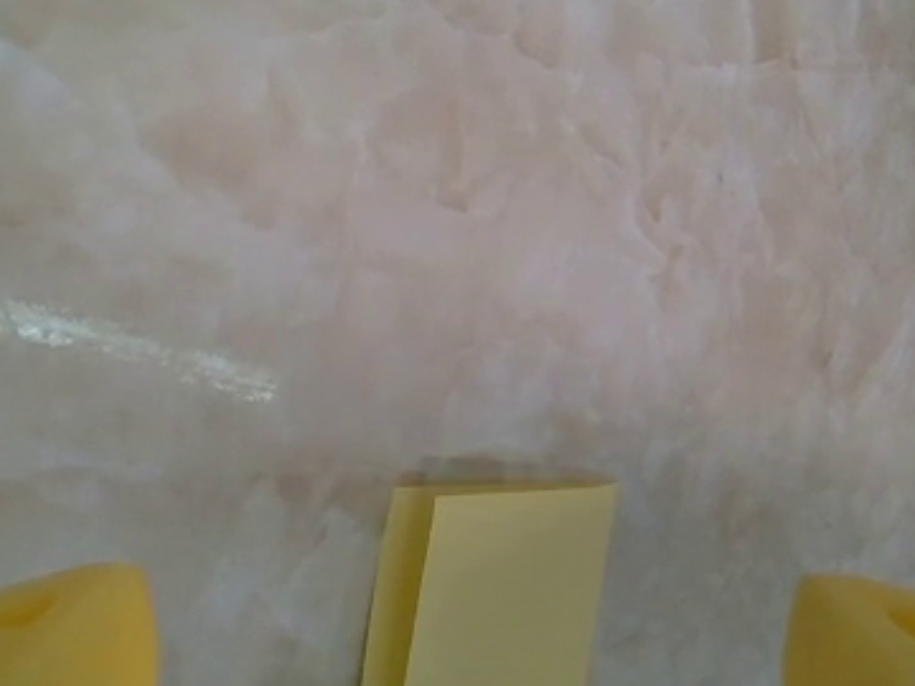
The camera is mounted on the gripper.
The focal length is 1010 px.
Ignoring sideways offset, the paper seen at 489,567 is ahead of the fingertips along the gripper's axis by 0.130 meters.
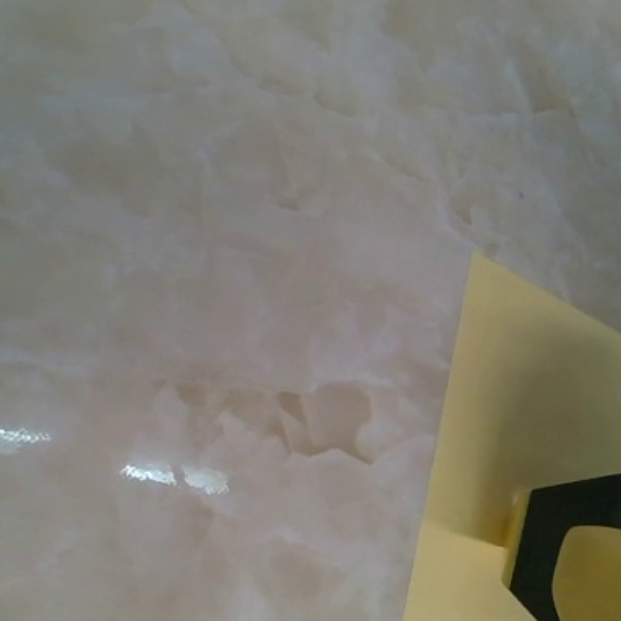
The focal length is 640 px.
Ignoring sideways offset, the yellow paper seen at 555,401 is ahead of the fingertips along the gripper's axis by 0.169 meters.
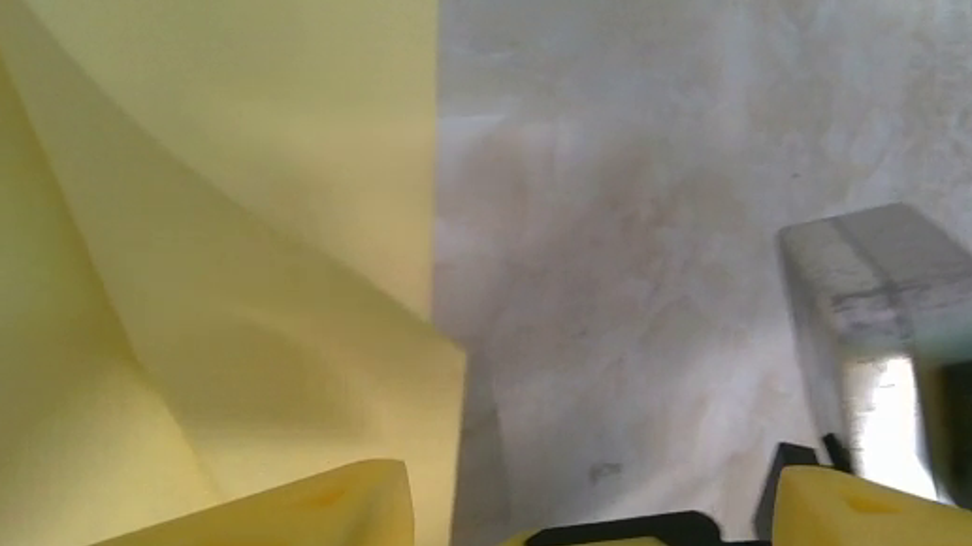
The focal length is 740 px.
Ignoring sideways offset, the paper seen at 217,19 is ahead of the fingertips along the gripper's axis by 0.041 meters.
